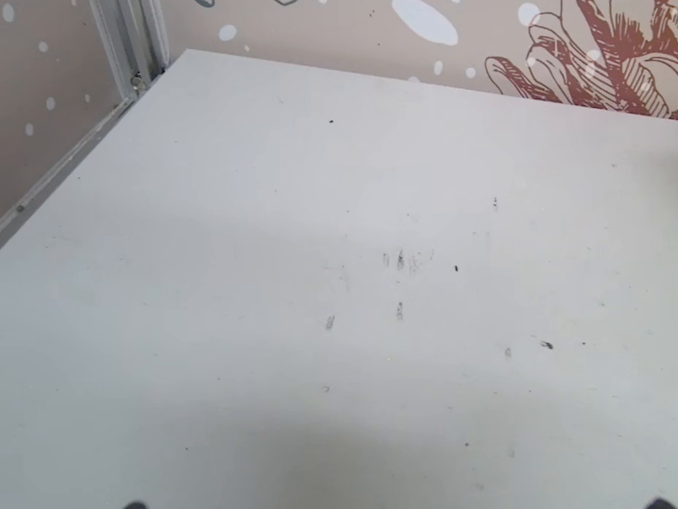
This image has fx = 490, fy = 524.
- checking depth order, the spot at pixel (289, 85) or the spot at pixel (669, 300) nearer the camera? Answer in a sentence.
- Of the spot at pixel (289, 85) and the spot at pixel (669, 300), the one in front from the camera's view is the spot at pixel (669, 300).
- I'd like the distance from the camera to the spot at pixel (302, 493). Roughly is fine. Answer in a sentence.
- From the lens, the spot at pixel (302, 493) is about 22 cm away.
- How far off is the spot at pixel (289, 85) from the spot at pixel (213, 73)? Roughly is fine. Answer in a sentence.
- The spot at pixel (213, 73) and the spot at pixel (289, 85) are 7 cm apart.
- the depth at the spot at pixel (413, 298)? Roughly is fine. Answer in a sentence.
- By my estimate, the spot at pixel (413, 298) is 29 cm from the camera.
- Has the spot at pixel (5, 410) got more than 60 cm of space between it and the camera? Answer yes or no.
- no
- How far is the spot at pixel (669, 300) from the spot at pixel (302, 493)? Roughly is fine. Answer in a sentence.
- The distance from the spot at pixel (669, 300) to the spot at pixel (302, 493) is 24 cm.
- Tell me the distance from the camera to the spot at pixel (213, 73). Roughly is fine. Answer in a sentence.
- By my estimate, the spot at pixel (213, 73) is 46 cm from the camera.
